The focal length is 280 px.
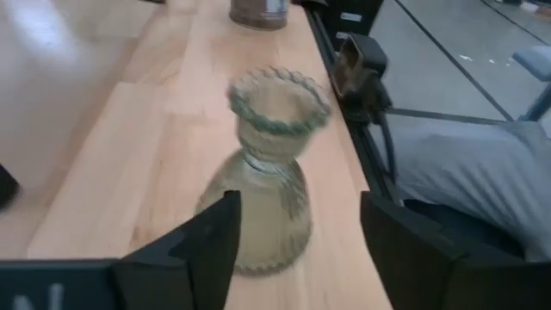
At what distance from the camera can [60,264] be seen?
0.035 meters

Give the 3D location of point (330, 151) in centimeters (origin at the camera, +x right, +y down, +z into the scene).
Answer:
(4.1, -0.5, 22.0)

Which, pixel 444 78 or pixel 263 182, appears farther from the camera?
pixel 444 78

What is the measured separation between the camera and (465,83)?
83.06 inches

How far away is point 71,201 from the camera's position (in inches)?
6.16

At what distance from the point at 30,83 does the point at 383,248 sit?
27.2 cm

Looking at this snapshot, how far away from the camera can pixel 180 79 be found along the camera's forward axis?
0.821 ft

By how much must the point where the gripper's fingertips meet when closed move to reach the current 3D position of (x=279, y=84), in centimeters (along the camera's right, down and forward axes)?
(-1.0, -4.9, 0.6)

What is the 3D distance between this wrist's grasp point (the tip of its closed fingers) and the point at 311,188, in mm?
84

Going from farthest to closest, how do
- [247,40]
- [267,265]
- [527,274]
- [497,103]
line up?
[497,103], [247,40], [267,265], [527,274]

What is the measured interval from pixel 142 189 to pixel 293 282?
4.10 inches

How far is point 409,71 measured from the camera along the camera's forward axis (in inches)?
81.21

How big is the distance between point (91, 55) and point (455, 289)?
1.012 feet

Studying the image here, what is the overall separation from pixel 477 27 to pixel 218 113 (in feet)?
12.869

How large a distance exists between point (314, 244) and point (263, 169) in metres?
0.070

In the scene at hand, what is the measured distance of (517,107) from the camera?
2.011m

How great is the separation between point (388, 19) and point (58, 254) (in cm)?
318.0

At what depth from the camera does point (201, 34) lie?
0.312 m

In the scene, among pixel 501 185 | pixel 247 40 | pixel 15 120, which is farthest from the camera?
pixel 501 185

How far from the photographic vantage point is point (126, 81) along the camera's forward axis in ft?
0.774

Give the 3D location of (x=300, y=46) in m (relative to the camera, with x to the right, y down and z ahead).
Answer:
(0.027, -0.134, 0.336)

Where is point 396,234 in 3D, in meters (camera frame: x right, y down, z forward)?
(0.034, 0.022, 0.080)

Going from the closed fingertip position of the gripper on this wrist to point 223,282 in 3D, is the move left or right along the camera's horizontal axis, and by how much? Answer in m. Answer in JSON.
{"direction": "left", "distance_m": 0.026}

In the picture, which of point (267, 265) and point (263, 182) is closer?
point (263, 182)

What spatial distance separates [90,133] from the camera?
0.630ft

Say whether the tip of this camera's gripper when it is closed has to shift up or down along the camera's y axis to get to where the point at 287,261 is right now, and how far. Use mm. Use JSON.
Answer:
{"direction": "down", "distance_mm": 37}
